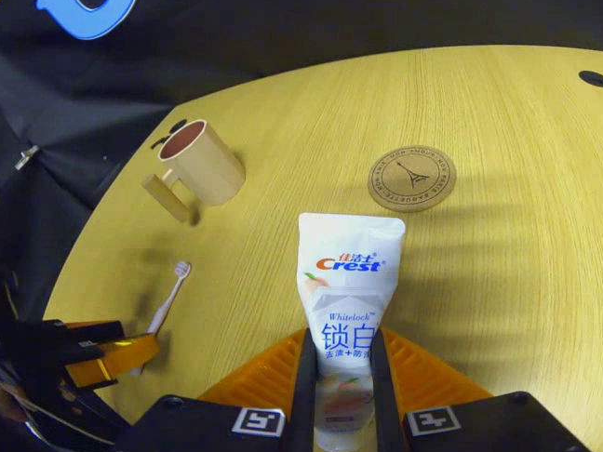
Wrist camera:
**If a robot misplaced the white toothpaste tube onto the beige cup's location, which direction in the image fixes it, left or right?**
right

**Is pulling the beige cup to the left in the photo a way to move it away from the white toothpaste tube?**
yes

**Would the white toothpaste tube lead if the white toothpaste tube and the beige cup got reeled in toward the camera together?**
yes

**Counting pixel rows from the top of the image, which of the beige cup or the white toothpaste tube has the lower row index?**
the beige cup

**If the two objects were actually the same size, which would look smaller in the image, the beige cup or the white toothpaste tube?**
the beige cup

